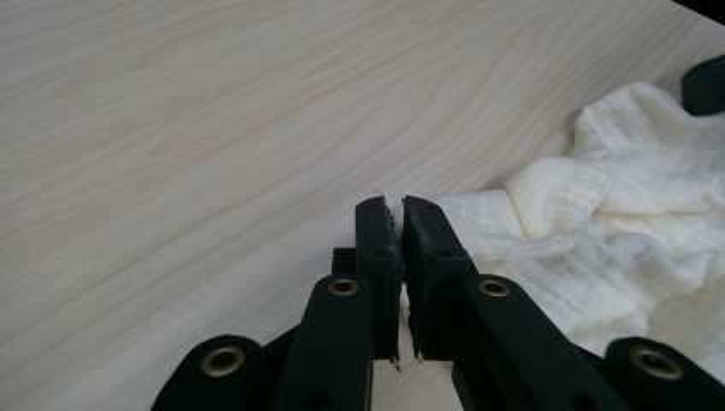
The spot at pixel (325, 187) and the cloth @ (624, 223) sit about 15 cm from each other.
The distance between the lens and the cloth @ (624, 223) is 18 cm.
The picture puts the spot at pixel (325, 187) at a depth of 18 cm.
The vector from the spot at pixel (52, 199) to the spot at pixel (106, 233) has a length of 3 cm.
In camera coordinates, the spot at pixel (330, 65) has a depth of 23 cm.
